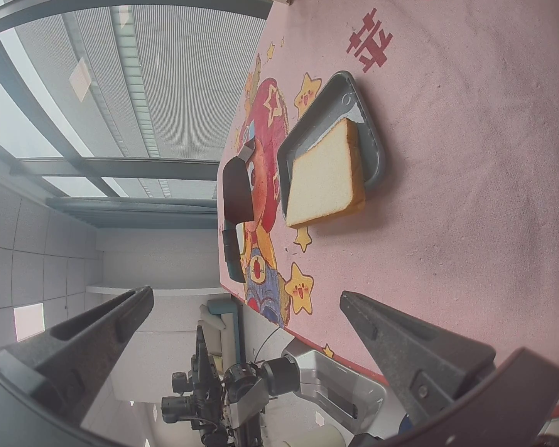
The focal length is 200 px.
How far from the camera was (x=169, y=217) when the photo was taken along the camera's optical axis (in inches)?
95.29

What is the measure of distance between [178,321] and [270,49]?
14.341 ft

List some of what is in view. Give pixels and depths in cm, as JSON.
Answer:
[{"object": "dark rectangular tray", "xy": [316, 119], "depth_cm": 19.0}, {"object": "knife", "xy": [235, 207], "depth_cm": 40.8}]

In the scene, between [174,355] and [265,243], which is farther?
[174,355]

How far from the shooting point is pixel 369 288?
14.9 cm

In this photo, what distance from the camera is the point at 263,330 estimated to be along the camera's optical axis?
2609mm

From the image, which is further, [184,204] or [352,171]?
[184,204]

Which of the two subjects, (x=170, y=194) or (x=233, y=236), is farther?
(x=170, y=194)

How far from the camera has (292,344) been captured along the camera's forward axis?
0.462 metres

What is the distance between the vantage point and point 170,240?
354.4cm

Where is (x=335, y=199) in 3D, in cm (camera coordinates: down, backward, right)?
(-1.7, -14.4, 4.0)

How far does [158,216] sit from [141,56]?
2.116m

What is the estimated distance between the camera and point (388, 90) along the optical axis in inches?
4.53

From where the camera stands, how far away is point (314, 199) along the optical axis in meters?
0.171

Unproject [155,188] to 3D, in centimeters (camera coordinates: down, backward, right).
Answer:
(-39.4, -206.1, -146.7)

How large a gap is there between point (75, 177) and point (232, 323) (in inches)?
125.92

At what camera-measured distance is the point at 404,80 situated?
0.102 m
